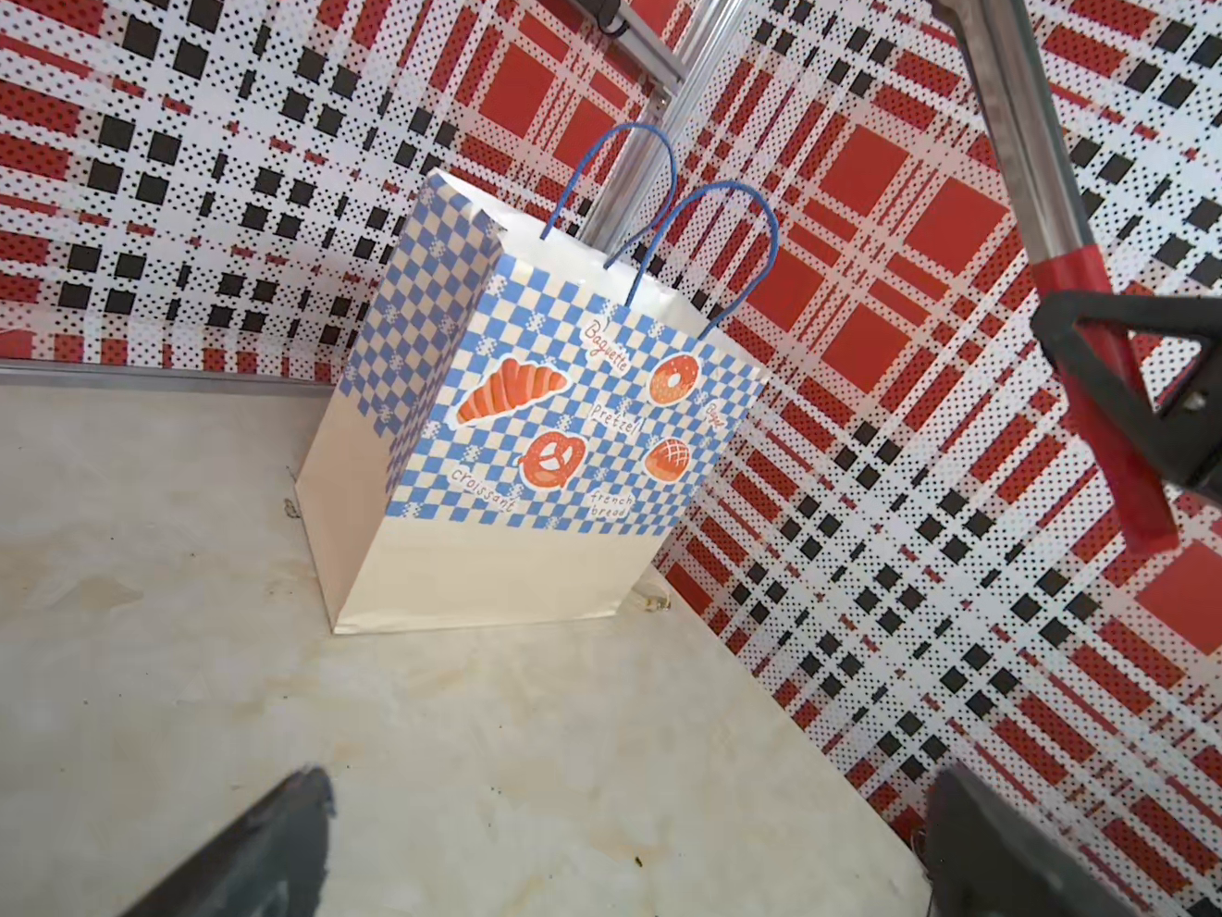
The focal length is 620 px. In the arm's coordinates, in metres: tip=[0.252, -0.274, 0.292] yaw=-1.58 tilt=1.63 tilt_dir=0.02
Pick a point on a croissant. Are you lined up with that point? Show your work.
Croissant: pixel (519, 386)
Where the gripper would land if it went straight down: below the image
Gap right in the image ≈ -0.037 m
Gap up in the image ≈ 0.319 m
Image right, in the arm's axes = (cos(yaw), sin(yaw)) = (cos(-1.58), sin(-1.58)) = (-0.009, -1.000)
Image up, in the arm's axes = (-sin(yaw), cos(yaw)) = (1.000, -0.009)
Move = gap right × image right + gap up × image up = -0.037 × (-0.009, -1.000) + 0.319 × (1.000, -0.009) = (0.319, 0.034) m
New position = tip + move = (0.252, -0.274) + (0.319, 0.034) = (0.571, -0.240) m
Length of the move = √(0.319² + 0.034²) = 0.321 m
Lined up (within 0.02 m)? 0.321 ≥ 0.02, so no
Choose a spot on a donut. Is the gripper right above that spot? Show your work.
Donut: pixel (680, 371)
Where the gripper would land if it went straight down: below the image
Gap right in the image ≈ 0.063 m
Gap up in the image ≈ 0.387 m
Image right, in the arm's axes = (cos(yaw), sin(yaw)) = (cos(-1.58), sin(-1.58)) = (-0.009, -1.000)
Image up, in the arm's axes = (-sin(yaw), cos(yaw)) = (1.000, -0.009)
Move = gap right × image right + gap up × image up = 0.063 × (-0.009, -1.000) + 0.387 × (1.000, -0.009) = (0.386, -0.066) m
New position = tip + move = (0.252, -0.274) + (0.386, -0.066) = (0.638, -0.340) m
Length of the move = √(0.386² + (-0.066)²) = 0.392 m
Lined up (within 0.02 m)? 0.392 ≥ 0.02, so no
